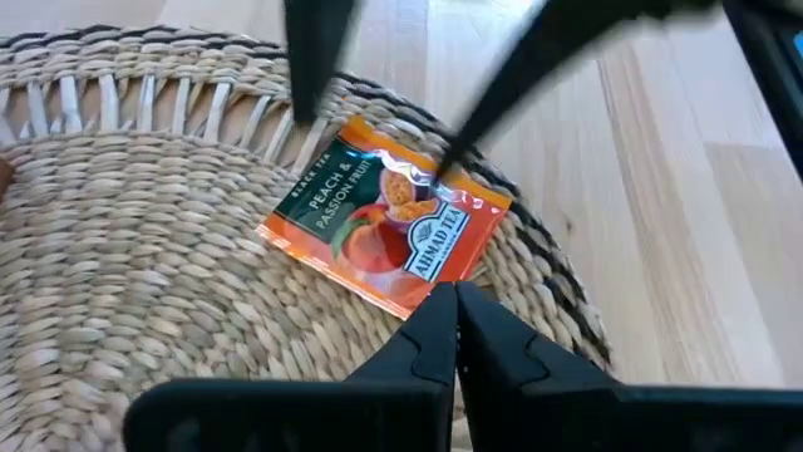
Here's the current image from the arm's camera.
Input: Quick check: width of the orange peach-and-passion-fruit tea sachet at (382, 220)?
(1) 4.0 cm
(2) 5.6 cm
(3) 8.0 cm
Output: (3)
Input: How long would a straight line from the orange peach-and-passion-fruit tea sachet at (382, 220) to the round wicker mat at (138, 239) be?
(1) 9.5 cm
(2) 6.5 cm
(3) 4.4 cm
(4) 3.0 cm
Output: (1)
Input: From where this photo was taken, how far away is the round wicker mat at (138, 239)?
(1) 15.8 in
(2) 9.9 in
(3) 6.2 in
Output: (3)
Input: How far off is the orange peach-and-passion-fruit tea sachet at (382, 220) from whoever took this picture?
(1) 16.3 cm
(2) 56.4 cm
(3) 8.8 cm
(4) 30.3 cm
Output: (1)
